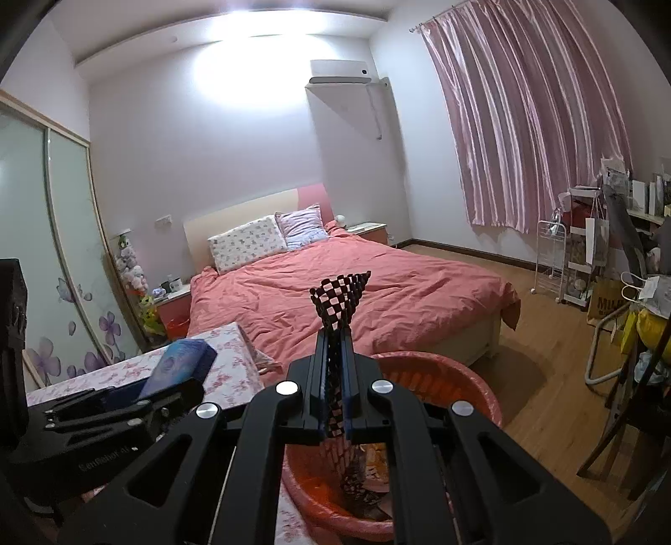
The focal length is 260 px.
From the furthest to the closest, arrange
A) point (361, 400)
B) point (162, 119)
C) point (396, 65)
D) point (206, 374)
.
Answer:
point (396, 65) → point (162, 119) → point (206, 374) → point (361, 400)

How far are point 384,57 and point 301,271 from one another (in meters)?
2.92

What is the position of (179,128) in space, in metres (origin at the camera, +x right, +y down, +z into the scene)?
(-1.507, -1.404, 1.896)

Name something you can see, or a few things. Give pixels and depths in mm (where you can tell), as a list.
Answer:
- checkered sheet [341, 304]
- red basin [440, 377]: 334 mm

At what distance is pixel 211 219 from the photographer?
2182mm

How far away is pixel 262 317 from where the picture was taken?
113.2cm

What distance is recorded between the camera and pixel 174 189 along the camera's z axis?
2.02m

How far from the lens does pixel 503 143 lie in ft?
5.37

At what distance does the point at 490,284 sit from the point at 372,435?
3.708 ft

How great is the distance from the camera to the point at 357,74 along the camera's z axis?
234.5 cm

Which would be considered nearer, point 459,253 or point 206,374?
point 206,374

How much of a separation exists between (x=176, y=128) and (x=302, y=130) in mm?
1323

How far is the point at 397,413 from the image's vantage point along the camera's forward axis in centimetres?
6.4

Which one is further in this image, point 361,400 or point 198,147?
point 198,147

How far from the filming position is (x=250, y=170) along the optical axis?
2.30 m

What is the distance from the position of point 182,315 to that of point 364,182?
7.676 ft

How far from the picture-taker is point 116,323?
1.64 metres

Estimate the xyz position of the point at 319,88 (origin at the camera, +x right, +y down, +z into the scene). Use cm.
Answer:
(-17.1, -207.2, 238.0)
